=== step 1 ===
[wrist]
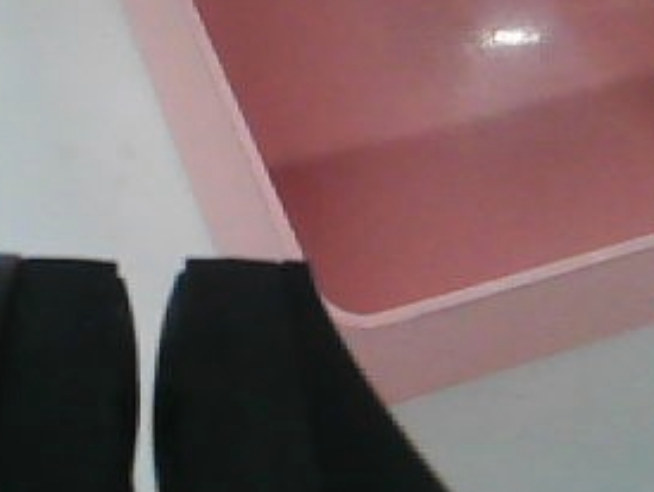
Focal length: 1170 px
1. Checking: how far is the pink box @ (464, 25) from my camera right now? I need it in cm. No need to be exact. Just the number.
43
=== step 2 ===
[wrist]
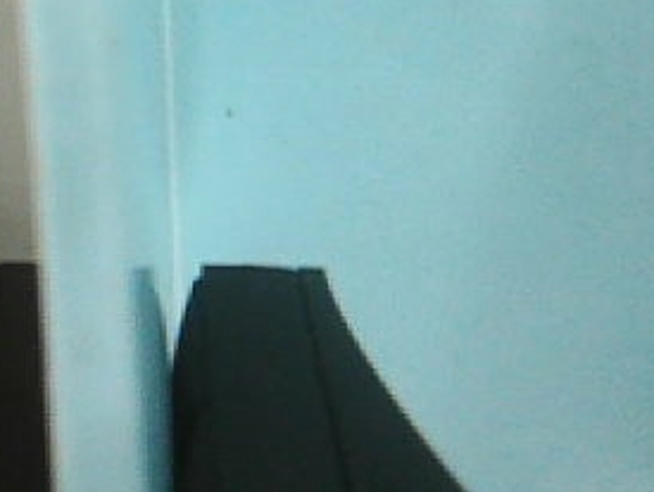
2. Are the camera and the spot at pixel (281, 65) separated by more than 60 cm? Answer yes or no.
No
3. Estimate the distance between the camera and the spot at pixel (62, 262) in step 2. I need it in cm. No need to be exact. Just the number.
8
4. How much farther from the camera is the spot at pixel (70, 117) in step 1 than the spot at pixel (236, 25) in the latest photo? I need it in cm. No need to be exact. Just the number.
14
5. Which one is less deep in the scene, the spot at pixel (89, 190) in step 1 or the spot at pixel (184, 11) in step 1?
spot at pixel (184, 11) in step 1
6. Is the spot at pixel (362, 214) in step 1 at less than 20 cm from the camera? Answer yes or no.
No
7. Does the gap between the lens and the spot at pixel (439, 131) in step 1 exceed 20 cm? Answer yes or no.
Yes
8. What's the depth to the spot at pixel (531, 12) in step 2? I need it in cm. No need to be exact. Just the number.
24
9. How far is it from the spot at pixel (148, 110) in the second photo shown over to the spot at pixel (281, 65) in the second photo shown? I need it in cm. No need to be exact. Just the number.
5
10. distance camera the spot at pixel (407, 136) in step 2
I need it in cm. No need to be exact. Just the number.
24
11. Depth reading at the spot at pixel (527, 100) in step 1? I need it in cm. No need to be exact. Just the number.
42
